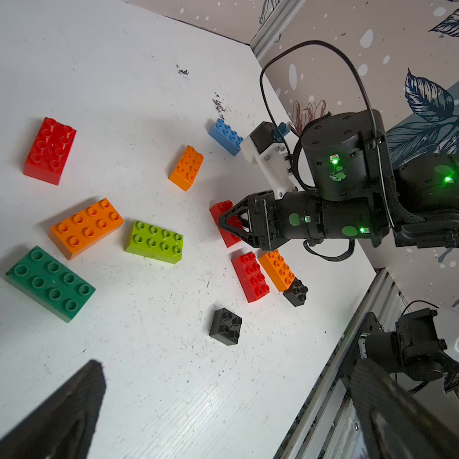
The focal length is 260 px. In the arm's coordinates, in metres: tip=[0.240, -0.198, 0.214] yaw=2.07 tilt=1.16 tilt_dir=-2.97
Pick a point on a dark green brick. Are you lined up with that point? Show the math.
Dark green brick: at (39, 276)
Going straight down, the gripper lands at: (94, 391)
Offset right in the image ≈ -0.070 m
Offset up in the image ≈ 0.077 m
Image right, in the arm's axes = (cos(yaw), sin(yaw)) = (cos(2.07), sin(2.07)) = (-0.479, 0.878)
Image up, in the arm's axes = (-sin(yaw), cos(yaw)) = (-0.878, -0.479)
Move = offset right × image right + offset up × image up = -0.070 × (-0.479, 0.878) + 0.077 × (-0.878, -0.479) = (-0.034, -0.098) m
Goal = tip + move = (0.240, -0.198) + (-0.034, -0.098) = (0.206, -0.296) m
Length of the move = √((-0.034)² + (-0.098)²) = 0.104 m
Lined up (within 0.02 m)? 0.104 ≥ 0.02, so no
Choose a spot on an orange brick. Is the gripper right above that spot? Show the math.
Orange brick: at (80, 231)
Going straight down, the gripper lands at: (94, 391)
Offset right in the image ≈ -0.052 m
Offset up in the image ≈ 0.126 m
Image right, in the arm's axes = (cos(yaw), sin(yaw)) = (cos(2.07), sin(2.07)) = (-0.479, 0.878)
Image up, in the arm's axes = (-sin(yaw), cos(yaw)) = (-0.878, -0.479)
Move = offset right × image right + offset up × image up = -0.052 × (-0.479, 0.878) + 0.126 × (-0.878, -0.479) = (-0.086, -0.106) m
Goal = tip + move = (0.240, -0.198) + (-0.086, -0.106) = (0.154, -0.304) m
Length of the move = √((-0.086)² + (-0.106)²) = 0.136 m
Lined up (within 0.02 m)? 0.136 ≥ 0.02, so no
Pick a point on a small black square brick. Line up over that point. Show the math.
Small black square brick: at (225, 324)
Going straight down, the gripper lands at: (94, 391)
Offset right in the image ≈ 0.130 m
Offset up in the image ≈ 0.069 m
Image right, in the arm's axes = (cos(yaw), sin(yaw)) = (cos(2.07), sin(2.07)) = (-0.479, 0.878)
Image up, in the arm's axes = (-sin(yaw), cos(yaw)) = (-0.878, -0.479)
Move = offset right × image right + offset up × image up = 0.130 × (-0.479, 0.878) + 0.069 × (-0.878, -0.479) = (-0.123, 0.081) m
Goal = tip + move = (0.240, -0.198) + (-0.123, 0.081) = (0.117, -0.117) m
Length of the move = √((-0.123)² + 0.081²) = 0.147 m
Already lined up (within 0.02 m)? 0.147 ≥ 0.02, so no
